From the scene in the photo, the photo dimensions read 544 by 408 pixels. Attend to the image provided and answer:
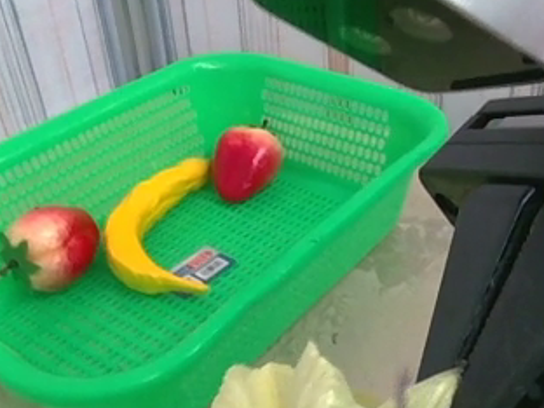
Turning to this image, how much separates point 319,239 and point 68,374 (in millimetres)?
187

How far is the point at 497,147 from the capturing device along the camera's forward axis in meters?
0.14

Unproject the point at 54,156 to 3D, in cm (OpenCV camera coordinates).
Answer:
(-16.3, -3.5, 53.8)

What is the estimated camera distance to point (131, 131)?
589mm

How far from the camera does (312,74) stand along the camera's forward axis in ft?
1.97

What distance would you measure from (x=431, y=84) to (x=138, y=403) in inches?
10.14

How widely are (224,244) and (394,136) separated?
16.6 centimetres

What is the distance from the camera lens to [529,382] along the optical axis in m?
0.10

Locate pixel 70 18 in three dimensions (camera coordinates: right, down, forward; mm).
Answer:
(-216, -201, 775)

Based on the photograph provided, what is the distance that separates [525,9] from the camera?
0.311 ft

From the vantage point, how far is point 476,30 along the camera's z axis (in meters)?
0.10

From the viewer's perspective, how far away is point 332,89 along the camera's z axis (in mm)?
589

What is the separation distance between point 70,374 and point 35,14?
0.43m

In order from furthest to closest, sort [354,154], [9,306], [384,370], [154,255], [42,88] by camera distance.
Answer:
1. [42,88]
2. [354,154]
3. [154,255]
4. [9,306]
5. [384,370]

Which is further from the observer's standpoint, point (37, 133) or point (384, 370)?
point (37, 133)

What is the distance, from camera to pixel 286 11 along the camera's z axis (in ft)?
0.38

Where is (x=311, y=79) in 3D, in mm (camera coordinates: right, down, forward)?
(36, -108, 600)

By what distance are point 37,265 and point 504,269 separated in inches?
16.65

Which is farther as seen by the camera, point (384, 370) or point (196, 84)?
point (196, 84)

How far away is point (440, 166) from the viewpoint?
150mm

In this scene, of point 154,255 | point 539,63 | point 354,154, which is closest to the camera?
point 539,63

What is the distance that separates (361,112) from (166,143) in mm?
175
